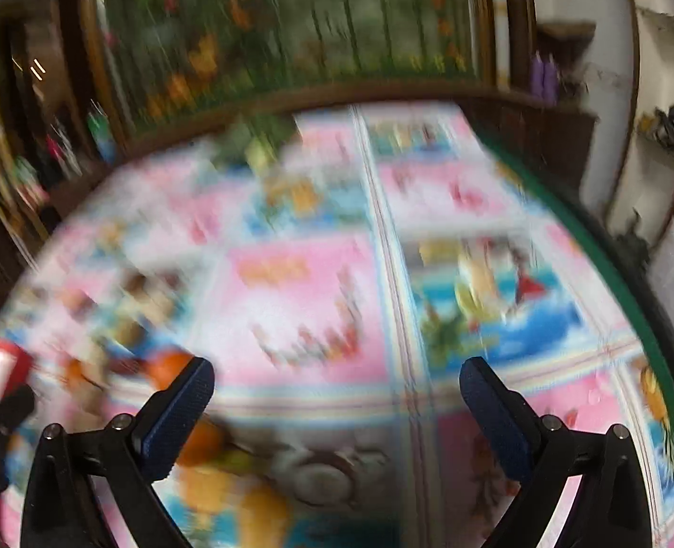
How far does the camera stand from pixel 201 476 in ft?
0.380

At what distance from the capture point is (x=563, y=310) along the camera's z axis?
6.30 inches

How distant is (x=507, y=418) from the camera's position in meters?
0.068

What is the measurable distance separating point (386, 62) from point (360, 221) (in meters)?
1.162

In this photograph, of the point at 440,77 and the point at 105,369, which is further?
the point at 440,77

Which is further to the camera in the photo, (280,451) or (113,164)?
(113,164)

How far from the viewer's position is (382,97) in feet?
3.386

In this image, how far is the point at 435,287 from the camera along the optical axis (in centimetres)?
19.5

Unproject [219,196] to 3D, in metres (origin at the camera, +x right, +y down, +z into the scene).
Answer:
(-0.153, -0.102, 0.352)

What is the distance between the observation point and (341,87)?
1043mm

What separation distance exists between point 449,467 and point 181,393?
12.1 centimetres

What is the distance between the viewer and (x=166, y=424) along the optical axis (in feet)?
0.217

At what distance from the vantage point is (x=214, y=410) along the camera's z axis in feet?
0.479

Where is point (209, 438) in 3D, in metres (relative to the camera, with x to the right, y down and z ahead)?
(-0.069, 0.088, 0.128)

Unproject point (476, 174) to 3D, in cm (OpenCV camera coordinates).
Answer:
(16.9, -12.1, 31.4)

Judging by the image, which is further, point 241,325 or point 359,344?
point 241,325

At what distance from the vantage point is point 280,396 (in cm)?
15.1

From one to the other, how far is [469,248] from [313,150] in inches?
11.65

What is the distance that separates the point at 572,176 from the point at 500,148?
1087 millimetres

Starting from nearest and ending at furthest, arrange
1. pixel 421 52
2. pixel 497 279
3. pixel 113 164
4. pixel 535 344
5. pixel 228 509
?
pixel 228 509, pixel 535 344, pixel 497 279, pixel 421 52, pixel 113 164

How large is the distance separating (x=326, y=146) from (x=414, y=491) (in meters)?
0.435

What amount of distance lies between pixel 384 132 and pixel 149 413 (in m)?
0.461

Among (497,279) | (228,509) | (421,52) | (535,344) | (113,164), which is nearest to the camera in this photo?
(228,509)
